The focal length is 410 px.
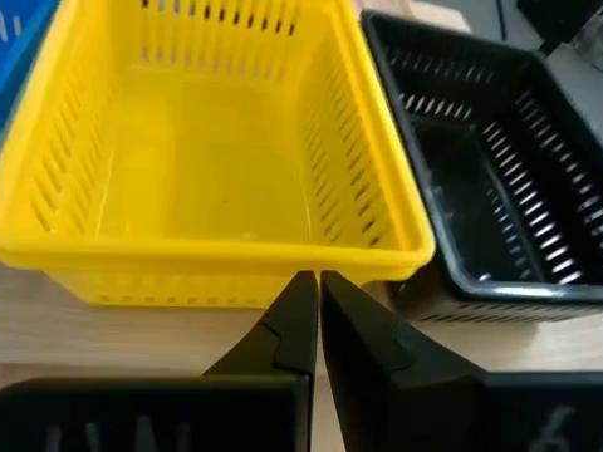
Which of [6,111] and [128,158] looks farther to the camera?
[128,158]

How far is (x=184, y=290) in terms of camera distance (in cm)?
13.2

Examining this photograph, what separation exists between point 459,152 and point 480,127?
0.076ft

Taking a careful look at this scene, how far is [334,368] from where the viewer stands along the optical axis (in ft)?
0.292

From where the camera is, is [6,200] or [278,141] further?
[278,141]

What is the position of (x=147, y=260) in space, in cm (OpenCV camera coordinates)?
(-3.8, 0.8, 10.0)

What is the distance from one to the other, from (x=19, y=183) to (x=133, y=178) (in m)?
0.075

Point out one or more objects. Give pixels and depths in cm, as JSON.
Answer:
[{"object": "yellow basket", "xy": [207, 150], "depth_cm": 19.3}]

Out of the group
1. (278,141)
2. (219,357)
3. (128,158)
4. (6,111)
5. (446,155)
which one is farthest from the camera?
(446,155)

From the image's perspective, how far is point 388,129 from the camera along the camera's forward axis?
5.57 inches

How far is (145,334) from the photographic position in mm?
144

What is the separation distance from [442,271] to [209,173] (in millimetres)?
109

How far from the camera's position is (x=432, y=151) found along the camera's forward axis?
24.6cm

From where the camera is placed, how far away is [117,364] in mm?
137

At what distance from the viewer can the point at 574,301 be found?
139 millimetres

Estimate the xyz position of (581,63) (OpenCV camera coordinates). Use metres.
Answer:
(1.733, -1.009, 2.586)

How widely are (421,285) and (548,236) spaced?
0.102 metres

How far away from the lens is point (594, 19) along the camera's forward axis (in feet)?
9.009
